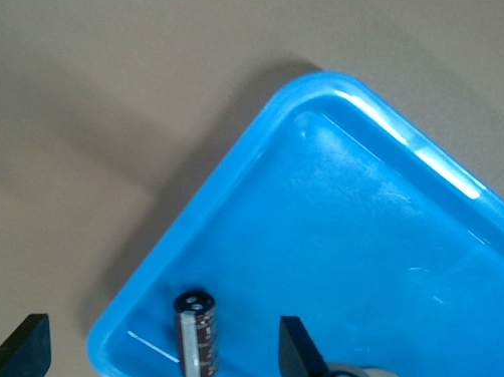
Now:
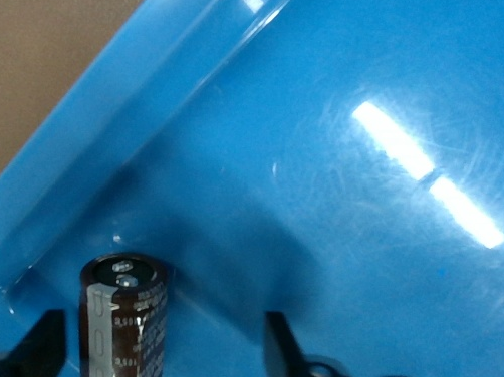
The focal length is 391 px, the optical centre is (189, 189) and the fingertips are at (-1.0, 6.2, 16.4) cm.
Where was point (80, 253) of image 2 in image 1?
[166, 295]
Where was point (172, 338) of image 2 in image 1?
[219, 330]
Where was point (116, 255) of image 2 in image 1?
[186, 294]
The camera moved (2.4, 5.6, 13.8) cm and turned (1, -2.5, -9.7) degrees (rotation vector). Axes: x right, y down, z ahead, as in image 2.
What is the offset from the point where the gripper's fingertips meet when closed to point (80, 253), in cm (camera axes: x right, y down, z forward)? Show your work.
In image 1: (166, 295)
Lens distortion: small
Without the rotation = (166, 295) rotated by (-1, 2.5, 9.7) degrees = (165, 298)
Shift in x = 165 - 80 = 85 px
Pixels from centre = 165 - 189 = -24 px
Depth = (focal length * move right - pixels from centre * move ahead) / shift = (391 * 2.4 - (-24) * 13.8) / 85 = (938.4 - (-331.2)) / 85 = 1269.6 / 85 = 14.9 cm
Right of the camera = (x - centre x) * depth / focal length = (80 - 189) * 14.9 / 391 = -4.2 cm
Down from the camera = (y - centre y) * depth / focal length = (253 - 189) * 14.9 / 391 = 2.4 cm
Offset = (right, down, depth) - fingertips = (-4.2, 2.4, 14.9) - (-1.0, 6.2, 16.4) = (-3.2, -3.8, -1.5) cm
Between the fingers? no
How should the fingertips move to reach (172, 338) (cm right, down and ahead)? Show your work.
In image 1: (219, 330)
Lens distortion: small
Without the rotation = (219, 330) rotated by (-1, 2.5, 9.7) degrees = (211, 343)
Shift in x = 211 - 172 = 39 px
Pixels from centre = 211 - 189 = 22 px
Depth = (focal length * move right - pixels from centre * move ahead) / shift = (391 * 2.4 - 22 * 13.8) / 39 = (938.4 - 303.6) / 39 = 634.8 / 39 = 16.3 cm
Right of the camera = (x - centre x) * depth / focal length = (172 - 189) * 16.3 / 391 = -0.7 cm
Down from the camera = (y - centre y) * depth / focal length = (338 - 189) * 16.3 / 391 = 6.2 cm
Offset = (right, down, depth) - fingertips = (-0.7, 6.2, 16.3) - (-1.0, 6.2, 16.4) = (0.3, 0.0, -0.1) cm
Between the fingers? yes
